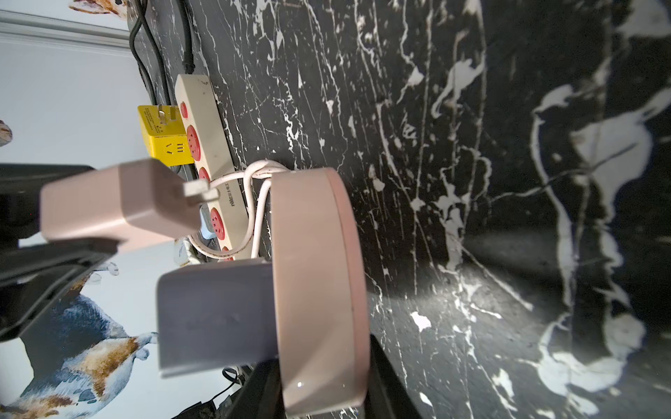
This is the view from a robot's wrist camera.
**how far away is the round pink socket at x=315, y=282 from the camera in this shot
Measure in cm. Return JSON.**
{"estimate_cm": 6.6}

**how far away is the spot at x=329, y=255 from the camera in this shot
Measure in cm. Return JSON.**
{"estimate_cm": 6.8}

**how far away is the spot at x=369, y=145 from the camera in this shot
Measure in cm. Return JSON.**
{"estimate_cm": 12.1}

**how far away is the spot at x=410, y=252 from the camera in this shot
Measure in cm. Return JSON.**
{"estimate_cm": 11.8}

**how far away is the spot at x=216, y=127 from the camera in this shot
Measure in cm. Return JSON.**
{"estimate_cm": 25.2}

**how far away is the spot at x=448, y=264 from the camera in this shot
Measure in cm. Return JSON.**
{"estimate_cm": 10.5}

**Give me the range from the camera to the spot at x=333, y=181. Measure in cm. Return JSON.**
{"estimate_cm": 8.2}

